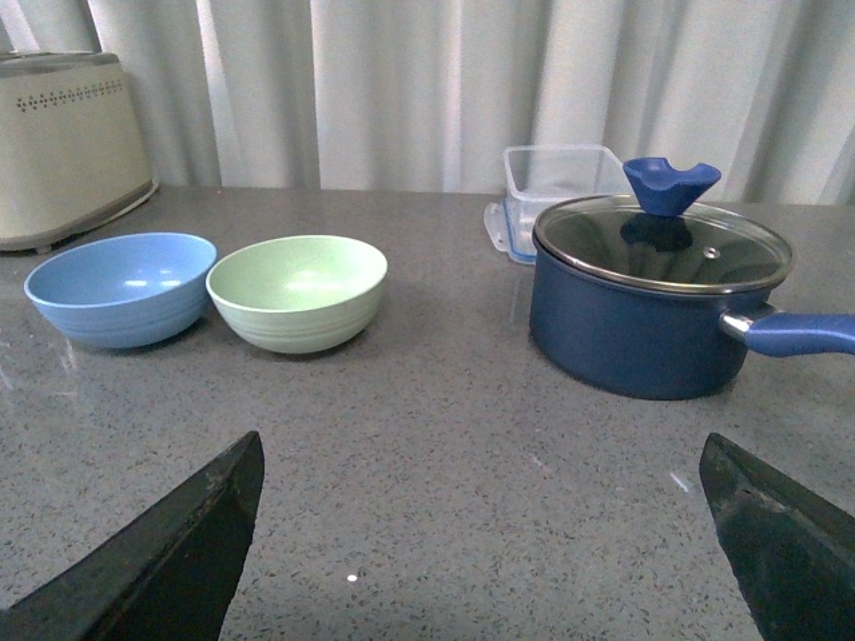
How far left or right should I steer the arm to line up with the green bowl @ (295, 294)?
4.8 in left

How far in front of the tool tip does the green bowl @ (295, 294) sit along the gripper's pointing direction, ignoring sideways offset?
13.2 in

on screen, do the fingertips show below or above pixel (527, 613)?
above

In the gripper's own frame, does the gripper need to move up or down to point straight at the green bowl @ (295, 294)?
down

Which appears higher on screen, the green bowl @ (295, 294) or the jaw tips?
the green bowl @ (295, 294)

